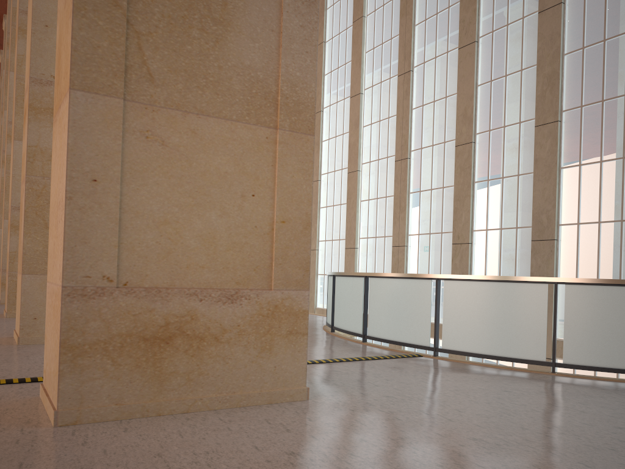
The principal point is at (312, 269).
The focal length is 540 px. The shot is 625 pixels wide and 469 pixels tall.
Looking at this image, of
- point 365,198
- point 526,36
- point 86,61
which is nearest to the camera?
point 86,61

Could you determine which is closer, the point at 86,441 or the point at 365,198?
the point at 86,441

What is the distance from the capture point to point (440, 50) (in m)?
20.3

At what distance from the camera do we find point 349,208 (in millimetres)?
24830

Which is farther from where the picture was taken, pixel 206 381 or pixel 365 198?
pixel 365 198

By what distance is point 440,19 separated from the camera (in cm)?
2041

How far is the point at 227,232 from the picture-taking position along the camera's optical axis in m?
6.62

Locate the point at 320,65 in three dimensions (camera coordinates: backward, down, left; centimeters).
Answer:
(-2746, -1038, -39)

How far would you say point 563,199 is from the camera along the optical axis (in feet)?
51.9

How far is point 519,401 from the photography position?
7525 millimetres

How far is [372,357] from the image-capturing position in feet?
35.9

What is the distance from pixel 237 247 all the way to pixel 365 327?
7386 mm

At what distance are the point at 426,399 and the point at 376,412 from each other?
3.68ft

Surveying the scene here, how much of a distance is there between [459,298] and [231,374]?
19.8ft

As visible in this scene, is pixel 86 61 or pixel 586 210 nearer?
pixel 86 61

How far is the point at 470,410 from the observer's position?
6.90m

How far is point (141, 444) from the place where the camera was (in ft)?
16.8

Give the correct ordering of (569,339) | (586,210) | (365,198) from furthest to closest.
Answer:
(365,198) > (586,210) > (569,339)

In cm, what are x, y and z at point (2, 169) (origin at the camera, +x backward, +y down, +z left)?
(-2819, -524, 1620)

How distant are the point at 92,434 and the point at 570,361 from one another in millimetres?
8154

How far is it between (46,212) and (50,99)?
2410 mm

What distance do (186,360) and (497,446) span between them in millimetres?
3535

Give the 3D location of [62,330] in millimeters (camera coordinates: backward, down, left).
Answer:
(-5636, 627, 2608)
